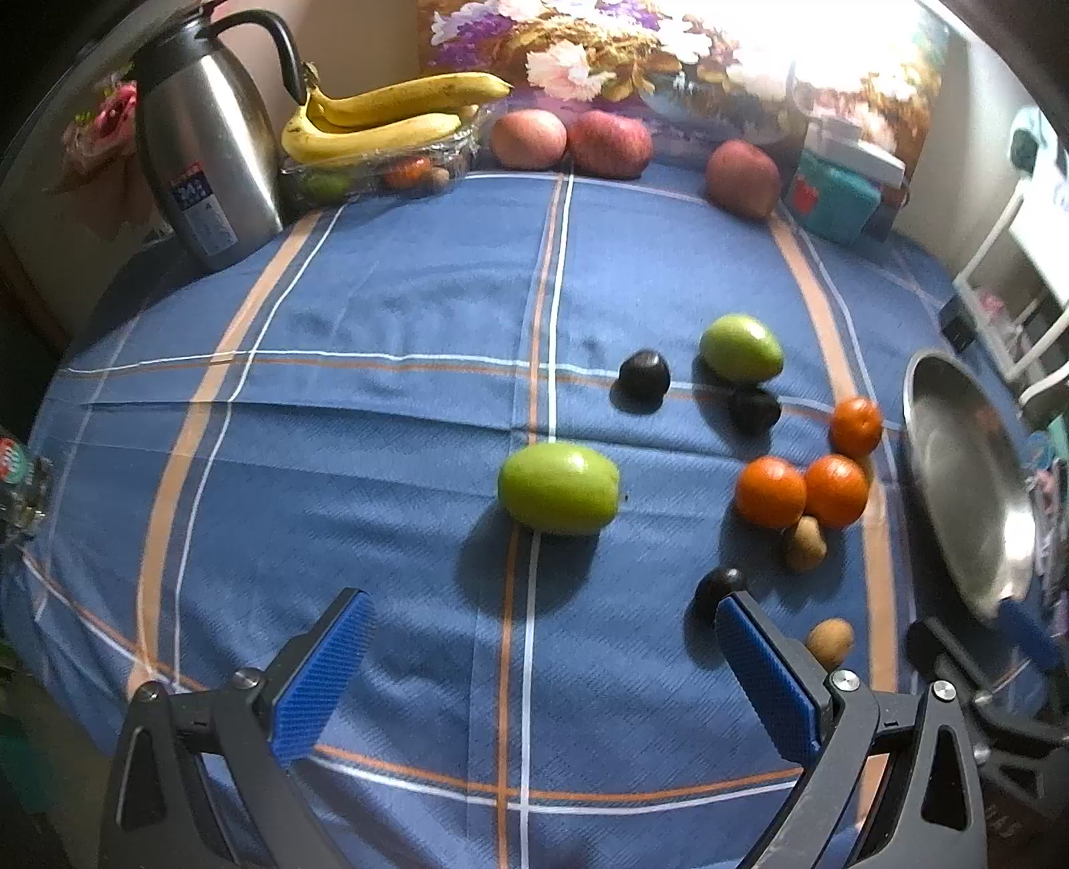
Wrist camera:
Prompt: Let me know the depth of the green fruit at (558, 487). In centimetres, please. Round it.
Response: The green fruit at (558, 487) sits about 16 cm away.

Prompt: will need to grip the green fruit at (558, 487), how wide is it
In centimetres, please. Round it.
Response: About 5 cm, judging by the image.

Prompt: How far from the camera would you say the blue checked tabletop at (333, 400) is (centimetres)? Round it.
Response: Roughly 20 cm.

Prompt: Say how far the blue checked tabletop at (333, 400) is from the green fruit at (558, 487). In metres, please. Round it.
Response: My estimate is 0.14 m.

